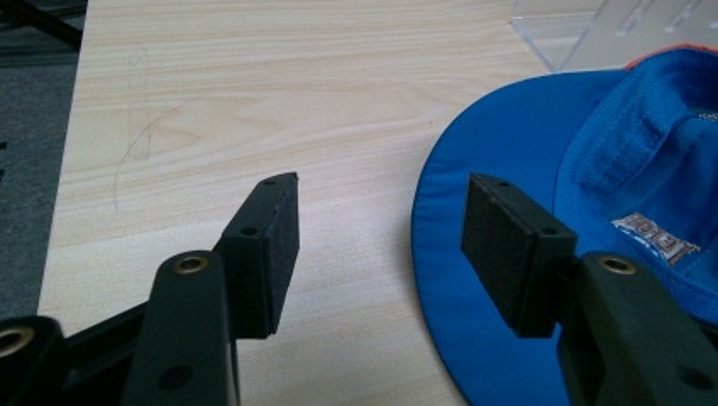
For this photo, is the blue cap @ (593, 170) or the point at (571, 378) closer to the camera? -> The point at (571, 378)
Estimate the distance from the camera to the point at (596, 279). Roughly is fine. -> ~3 inches
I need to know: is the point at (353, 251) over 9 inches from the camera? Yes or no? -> No
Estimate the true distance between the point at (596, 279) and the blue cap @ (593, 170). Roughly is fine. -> ~5 inches
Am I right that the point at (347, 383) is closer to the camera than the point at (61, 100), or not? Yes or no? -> Yes
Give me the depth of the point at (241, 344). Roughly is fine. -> ~5 inches
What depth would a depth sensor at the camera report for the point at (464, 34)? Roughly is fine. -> ~10 inches
